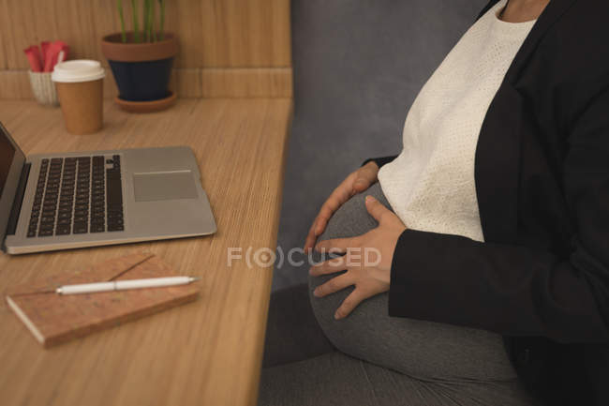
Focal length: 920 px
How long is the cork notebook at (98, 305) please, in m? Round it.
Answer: 0.19 meters
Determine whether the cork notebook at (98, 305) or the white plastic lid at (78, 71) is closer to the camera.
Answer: The cork notebook
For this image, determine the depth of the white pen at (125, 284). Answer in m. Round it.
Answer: 0.98 meters
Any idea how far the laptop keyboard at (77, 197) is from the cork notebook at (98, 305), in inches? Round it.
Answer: 9 inches
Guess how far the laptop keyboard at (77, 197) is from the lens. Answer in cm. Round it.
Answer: 115 centimeters
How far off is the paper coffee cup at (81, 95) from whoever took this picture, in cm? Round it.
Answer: 140 centimeters
